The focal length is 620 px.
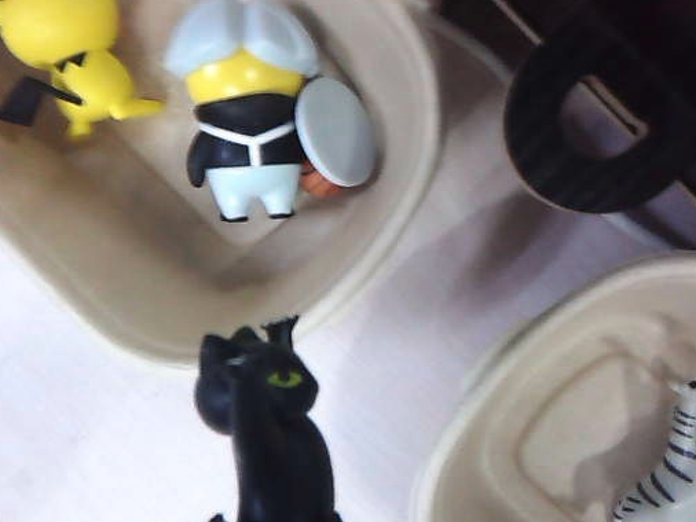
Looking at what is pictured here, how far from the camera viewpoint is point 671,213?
190 mm

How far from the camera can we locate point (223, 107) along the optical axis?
171 millimetres

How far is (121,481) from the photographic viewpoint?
0.700 feet

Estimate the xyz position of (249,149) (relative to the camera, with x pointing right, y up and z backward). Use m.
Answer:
(-0.027, 0.031, -0.172)

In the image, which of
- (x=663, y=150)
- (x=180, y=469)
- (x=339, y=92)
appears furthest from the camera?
(x=180, y=469)

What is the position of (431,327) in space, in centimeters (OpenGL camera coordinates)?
(2.7, -2.1, -20.0)

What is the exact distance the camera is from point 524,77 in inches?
4.75

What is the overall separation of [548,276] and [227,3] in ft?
0.40

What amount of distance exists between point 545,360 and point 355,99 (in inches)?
3.87

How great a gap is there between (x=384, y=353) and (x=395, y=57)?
0.09 metres

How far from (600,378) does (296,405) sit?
0.13 metres

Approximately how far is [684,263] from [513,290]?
5.9cm

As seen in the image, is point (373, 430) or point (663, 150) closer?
point (663, 150)

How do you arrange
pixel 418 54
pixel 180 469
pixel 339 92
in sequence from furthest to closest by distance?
pixel 180 469, pixel 339 92, pixel 418 54

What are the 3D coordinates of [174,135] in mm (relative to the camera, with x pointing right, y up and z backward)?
(-57, 41, -205)

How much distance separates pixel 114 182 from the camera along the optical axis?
0.20 metres

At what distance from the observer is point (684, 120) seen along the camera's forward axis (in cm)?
11.6

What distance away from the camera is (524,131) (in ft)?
0.40

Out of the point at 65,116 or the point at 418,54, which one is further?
the point at 65,116

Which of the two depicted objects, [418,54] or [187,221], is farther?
[187,221]

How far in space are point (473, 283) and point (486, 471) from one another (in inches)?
2.38

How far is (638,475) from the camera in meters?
0.19

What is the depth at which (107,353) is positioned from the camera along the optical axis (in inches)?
8.34
